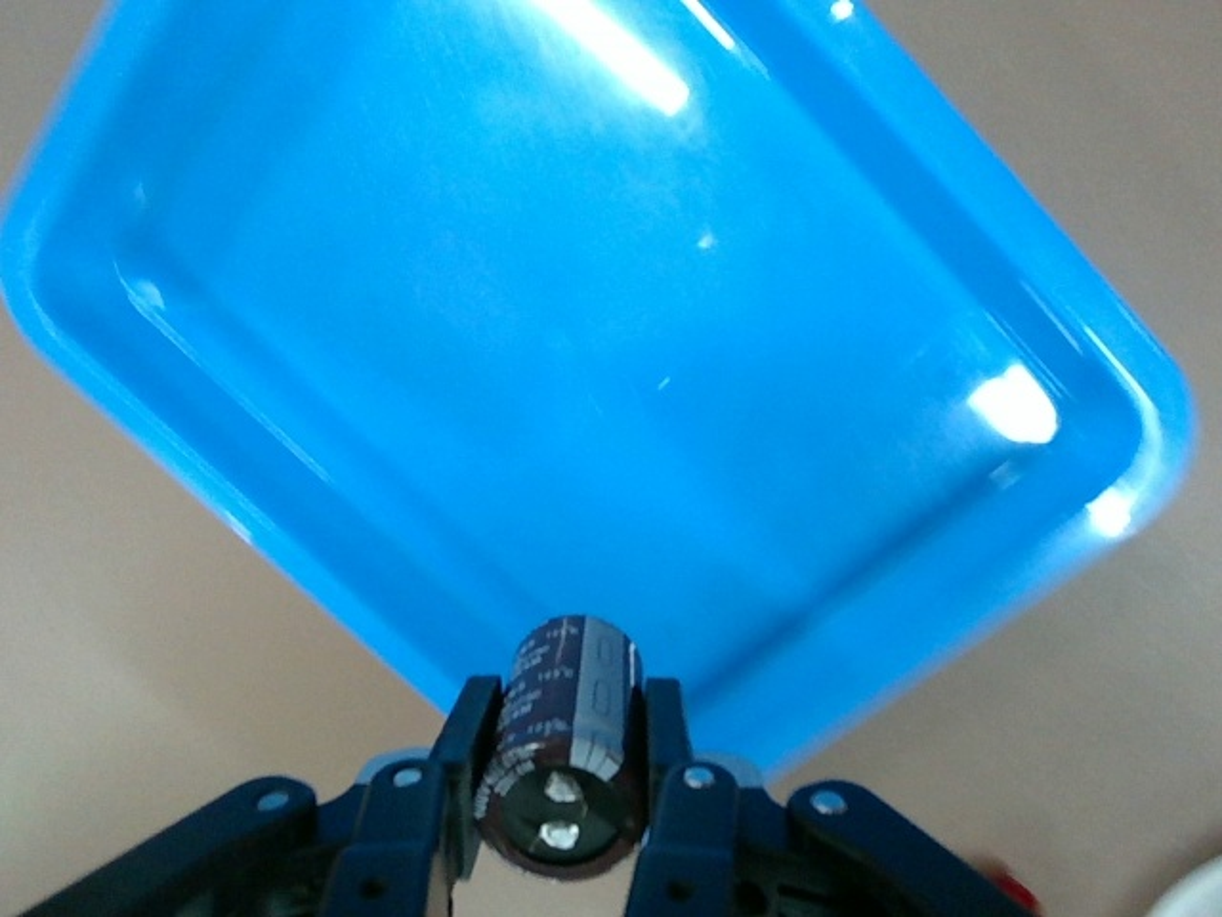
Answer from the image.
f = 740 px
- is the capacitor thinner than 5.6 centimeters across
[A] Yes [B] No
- A
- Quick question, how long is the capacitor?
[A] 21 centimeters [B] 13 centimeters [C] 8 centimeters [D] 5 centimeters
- D
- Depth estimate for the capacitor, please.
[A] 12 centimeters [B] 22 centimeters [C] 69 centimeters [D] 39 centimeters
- A
